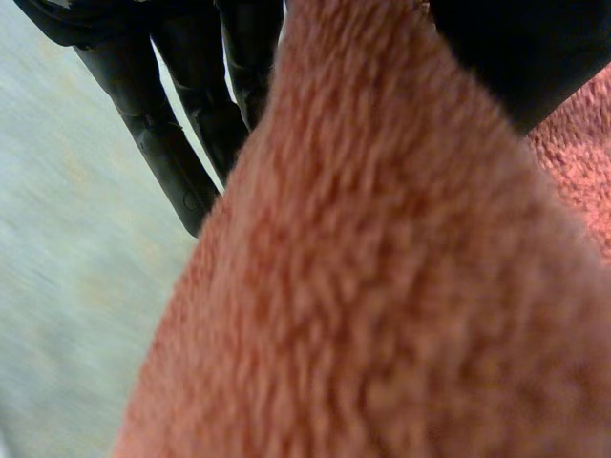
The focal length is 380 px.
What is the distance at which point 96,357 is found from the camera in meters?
0.542

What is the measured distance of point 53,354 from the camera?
53.3cm

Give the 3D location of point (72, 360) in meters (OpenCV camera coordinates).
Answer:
(-0.338, 0.185, 0.536)

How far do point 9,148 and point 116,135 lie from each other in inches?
6.02

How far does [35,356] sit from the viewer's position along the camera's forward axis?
0.530m

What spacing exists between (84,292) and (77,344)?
0.248 feet

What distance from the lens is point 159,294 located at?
0.568 metres

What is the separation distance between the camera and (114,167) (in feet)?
1.896

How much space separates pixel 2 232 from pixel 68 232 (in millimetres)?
88

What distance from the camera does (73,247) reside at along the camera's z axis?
0.555m

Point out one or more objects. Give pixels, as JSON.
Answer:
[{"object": "orange cloth", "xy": [381, 287]}]

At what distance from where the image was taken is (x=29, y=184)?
0.556m

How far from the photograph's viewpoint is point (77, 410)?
1.741 ft

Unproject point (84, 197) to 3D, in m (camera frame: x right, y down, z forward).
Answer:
(-0.338, -0.054, 0.566)

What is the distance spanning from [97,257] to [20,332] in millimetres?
146
